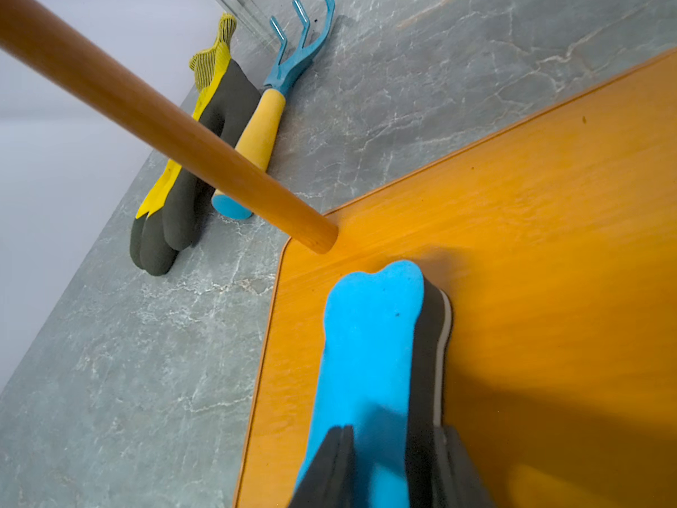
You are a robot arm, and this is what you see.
For alignment with the glove at x=167, y=216, would you move the gripper left or right?
Left
